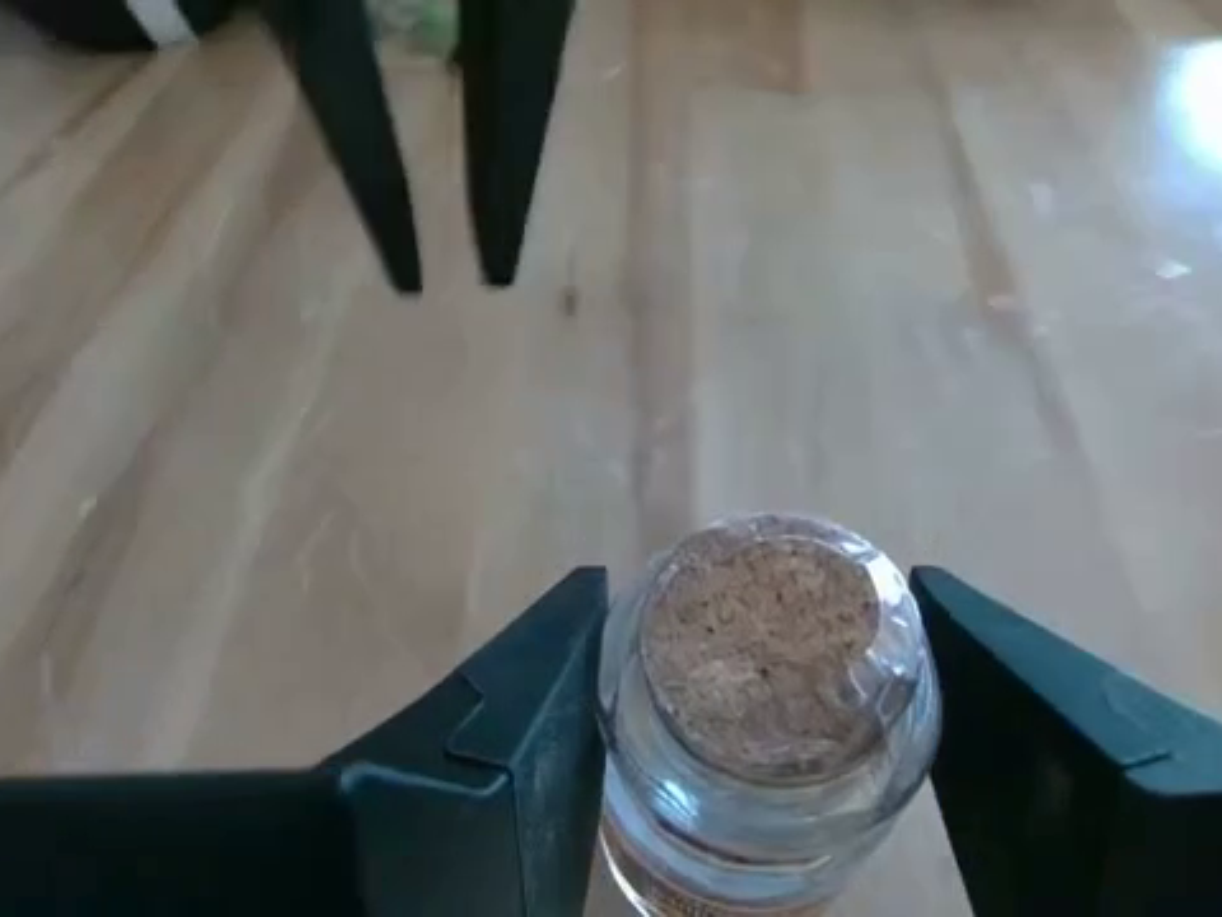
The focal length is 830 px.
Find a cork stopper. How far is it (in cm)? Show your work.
Position in the image: (772, 689)
Edges: (732, 525), (805, 780)
Size in the image = sqrt((805 - 732)^2 + (780 - 525)^2) = 265 px
Actual size ≈ 2.8 cm
Depth = focal length * actual size / size in the image = 830 * 2.8 / 265 = 8.8 cm
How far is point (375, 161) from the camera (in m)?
0.121
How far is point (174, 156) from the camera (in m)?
0.250
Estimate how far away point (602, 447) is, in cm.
18.3
